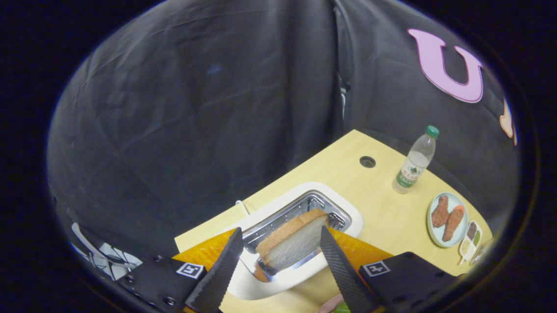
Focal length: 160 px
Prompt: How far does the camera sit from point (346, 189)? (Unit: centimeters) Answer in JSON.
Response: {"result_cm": 39.8}

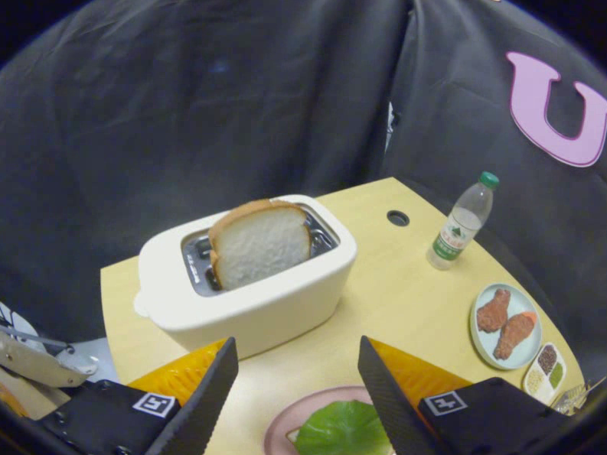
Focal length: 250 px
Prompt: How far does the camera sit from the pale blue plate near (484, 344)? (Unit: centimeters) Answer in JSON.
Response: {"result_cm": 30.2}

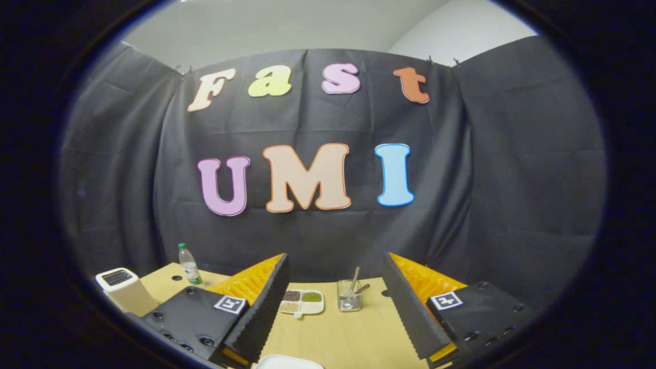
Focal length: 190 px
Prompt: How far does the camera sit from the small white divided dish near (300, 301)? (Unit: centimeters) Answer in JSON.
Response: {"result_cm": 49.8}

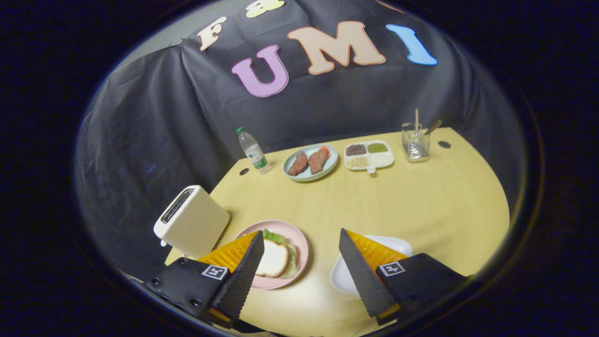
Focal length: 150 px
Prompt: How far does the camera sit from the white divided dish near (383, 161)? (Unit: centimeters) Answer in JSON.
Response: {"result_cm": 42.0}

